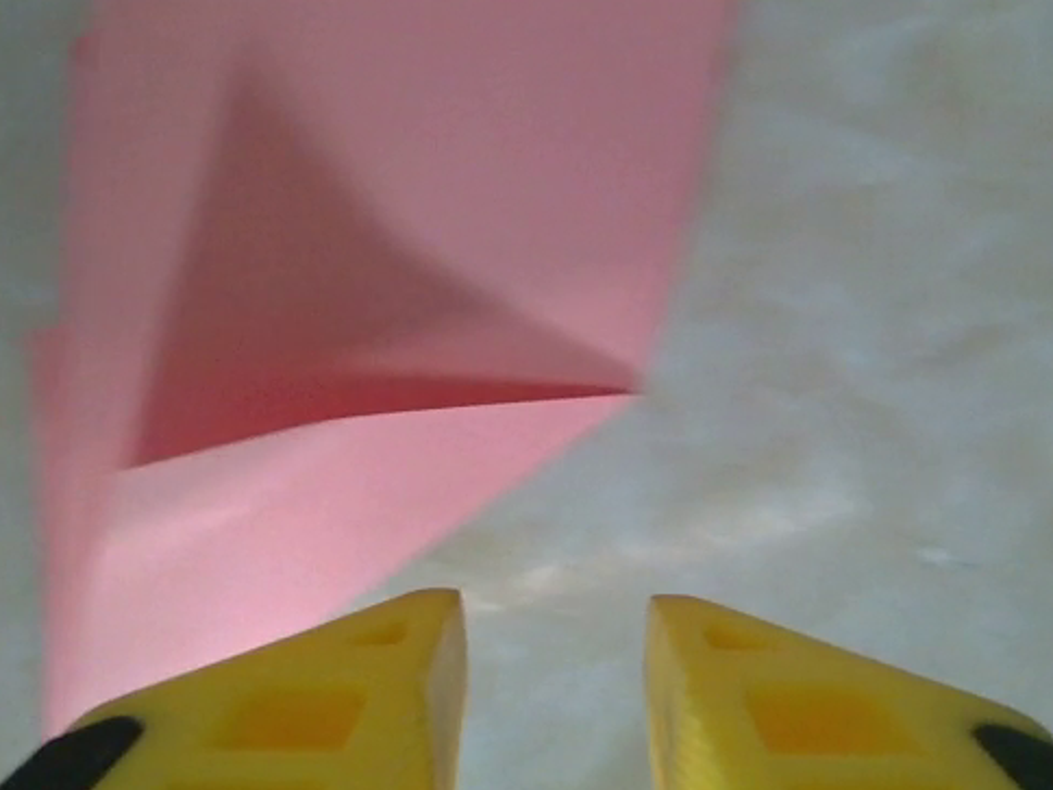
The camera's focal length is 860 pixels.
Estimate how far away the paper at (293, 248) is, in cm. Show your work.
True size ≈ 10.4 cm
Edge pixels: (71, 219), (664, 299)
Apparent size = √((664 − 71)² + (299 − 219)²) = 598 px
Distance from the camera = focal length × true size / apparent size = 860 × 10.4 / 598 = 15.0 cm
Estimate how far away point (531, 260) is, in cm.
15.6
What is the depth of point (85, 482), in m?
0.148
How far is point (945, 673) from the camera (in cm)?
19.2
